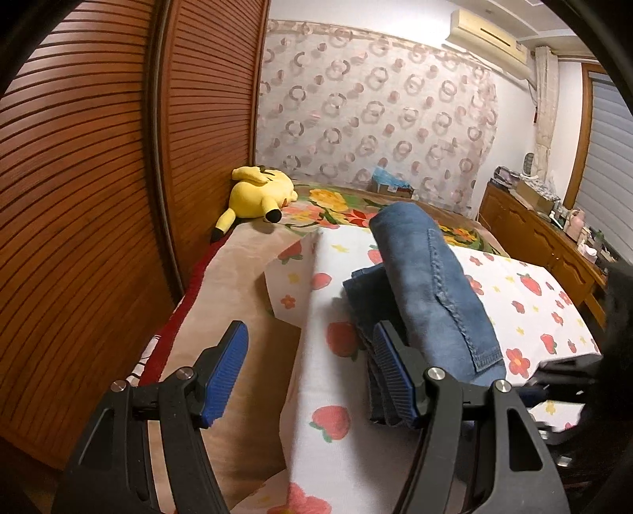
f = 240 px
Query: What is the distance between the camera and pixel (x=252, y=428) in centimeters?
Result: 33.2 centimeters.
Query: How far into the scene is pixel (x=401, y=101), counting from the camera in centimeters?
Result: 152.6 centimeters.
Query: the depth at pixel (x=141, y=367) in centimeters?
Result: 37.3 centimeters.
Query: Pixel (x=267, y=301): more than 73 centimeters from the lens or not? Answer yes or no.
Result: No.
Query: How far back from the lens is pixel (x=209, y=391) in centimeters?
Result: 6.8 centimeters.
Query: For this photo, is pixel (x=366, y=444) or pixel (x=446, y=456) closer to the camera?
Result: Pixel (x=446, y=456).
